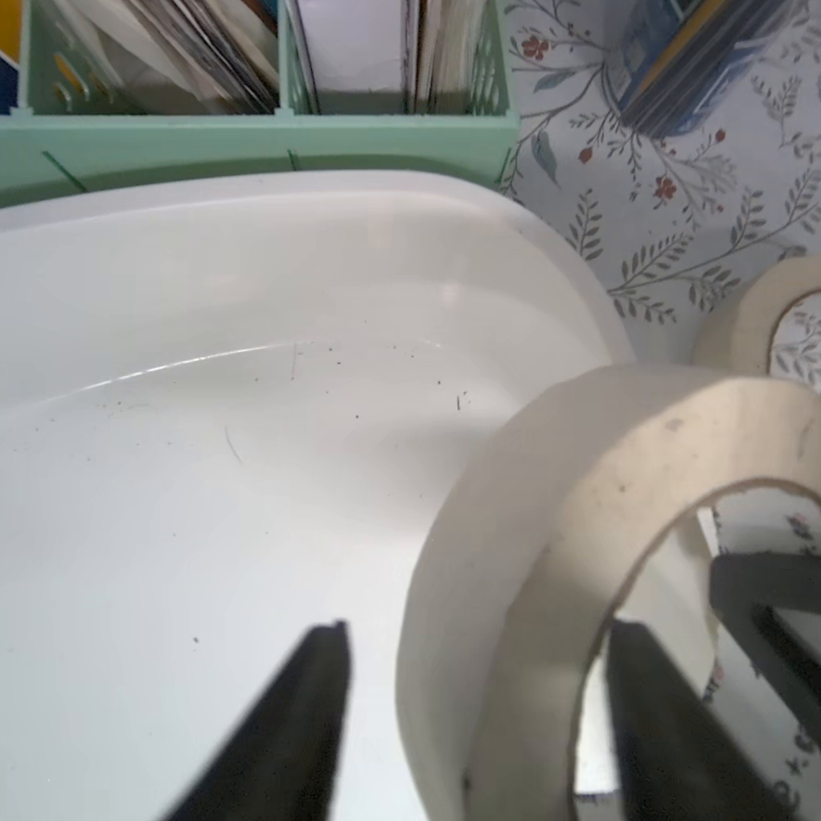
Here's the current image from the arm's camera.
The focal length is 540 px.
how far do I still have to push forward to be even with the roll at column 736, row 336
About 0.158 m, forward only.
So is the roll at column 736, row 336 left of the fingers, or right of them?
For the roll at column 736, row 336, it's right.
